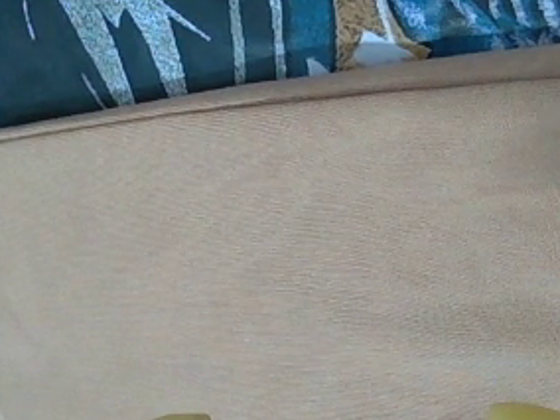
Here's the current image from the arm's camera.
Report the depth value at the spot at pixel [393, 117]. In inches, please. 5.1 in
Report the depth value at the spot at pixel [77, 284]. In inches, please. 7.6 in
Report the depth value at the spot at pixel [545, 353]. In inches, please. 5.4 in
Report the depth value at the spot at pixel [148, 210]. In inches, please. 6.6 in
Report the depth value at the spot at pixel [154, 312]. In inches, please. 7.2 in
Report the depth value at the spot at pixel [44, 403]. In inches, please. 8.9 in
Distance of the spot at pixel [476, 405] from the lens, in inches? 5.9 in
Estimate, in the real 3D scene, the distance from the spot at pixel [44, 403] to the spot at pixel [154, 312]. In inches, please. 2.5 in
